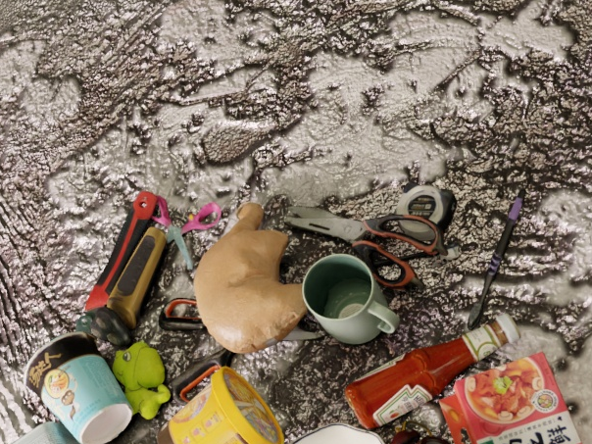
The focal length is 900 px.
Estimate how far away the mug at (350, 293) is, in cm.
105.9
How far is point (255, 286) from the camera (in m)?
1.093
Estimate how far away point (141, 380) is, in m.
1.158
